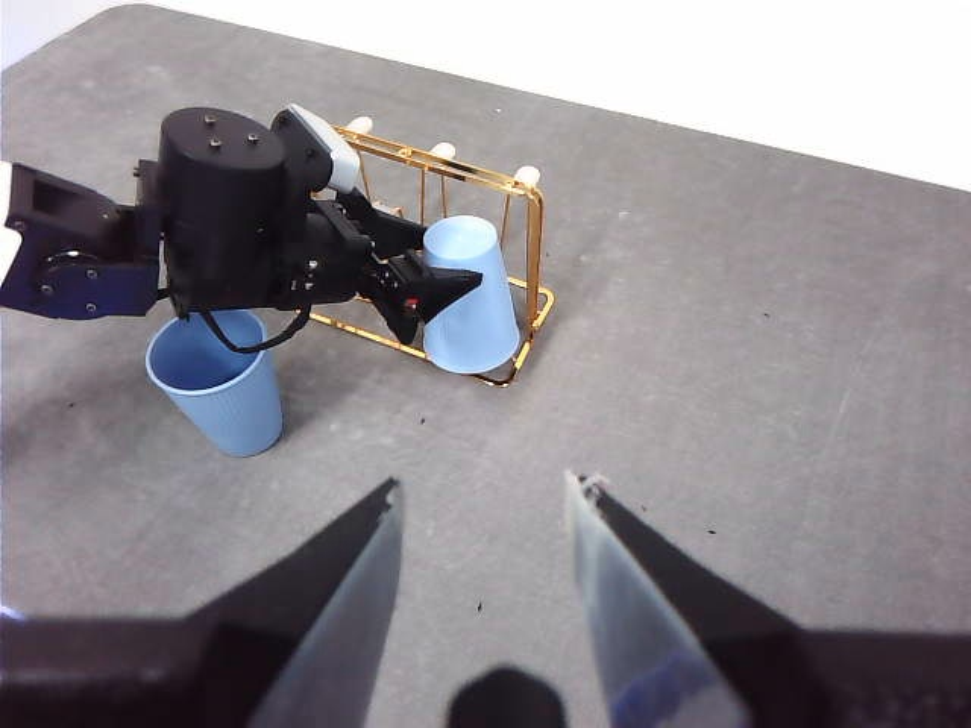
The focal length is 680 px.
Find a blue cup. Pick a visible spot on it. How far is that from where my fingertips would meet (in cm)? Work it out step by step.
Where the fingertips would meet: at (503, 525), depth ≈ 12.3 cm
Blue cup: at (474, 334), depth ≈ 53.2 cm
Forward = object depth − fingertip depth = 53.2 − 12.3 = 40.9 cm
Right of the fingertips ≈ -1.9 cm
Down from the fingertips ≈ -5.1 cm
Straight-line distance = √(forward² + right² + down²) = √(40.9² + (-1.9)² + (-5.1)²) = 41.3 cm
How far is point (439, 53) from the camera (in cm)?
90.3
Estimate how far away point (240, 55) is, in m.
0.922
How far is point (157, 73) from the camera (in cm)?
89.0
